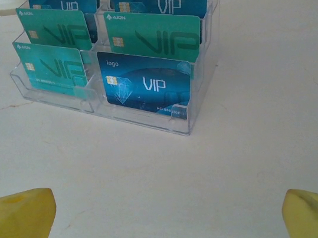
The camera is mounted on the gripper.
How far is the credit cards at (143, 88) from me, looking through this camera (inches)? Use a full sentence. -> The camera sees the credit cards at (143, 88) at a depth of 7.9 inches.
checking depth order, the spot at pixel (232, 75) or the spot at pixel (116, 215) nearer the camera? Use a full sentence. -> The nearer to the camera, of the spot at pixel (232, 75) and the spot at pixel (116, 215), is the spot at pixel (116, 215).
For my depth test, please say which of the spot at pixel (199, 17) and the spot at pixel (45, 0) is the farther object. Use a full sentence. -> Measured from the camera, the farther of the spot at pixel (199, 17) and the spot at pixel (45, 0) is the spot at pixel (45, 0).
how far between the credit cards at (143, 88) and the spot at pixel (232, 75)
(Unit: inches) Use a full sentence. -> Taking depth into account, the credit cards at (143, 88) and the spot at pixel (232, 75) are 3.7 inches apart.
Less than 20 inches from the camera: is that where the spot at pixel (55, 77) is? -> yes
